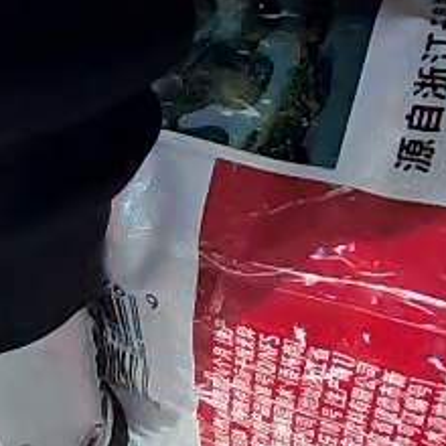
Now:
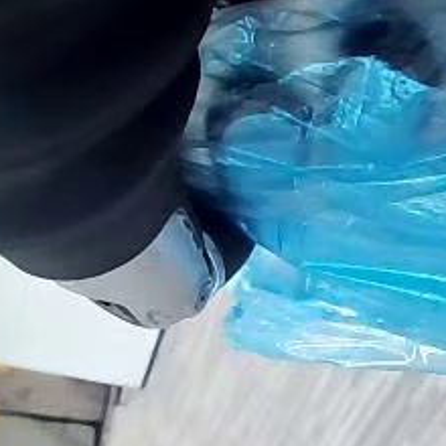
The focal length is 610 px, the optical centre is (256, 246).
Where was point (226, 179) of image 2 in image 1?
moved
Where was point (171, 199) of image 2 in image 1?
on the gripper
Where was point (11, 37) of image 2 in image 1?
on the gripper
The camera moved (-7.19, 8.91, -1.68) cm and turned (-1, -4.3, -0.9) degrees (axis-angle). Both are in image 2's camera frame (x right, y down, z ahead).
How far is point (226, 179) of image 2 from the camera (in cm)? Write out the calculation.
In image 1: it moved, so can't triangulate
Estimated depth ≈ 9.7 cm
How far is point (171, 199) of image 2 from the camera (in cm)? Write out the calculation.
In image 1: it moves with the camera, so can't triangulate
Estimated depth ≈ 9.4 cm
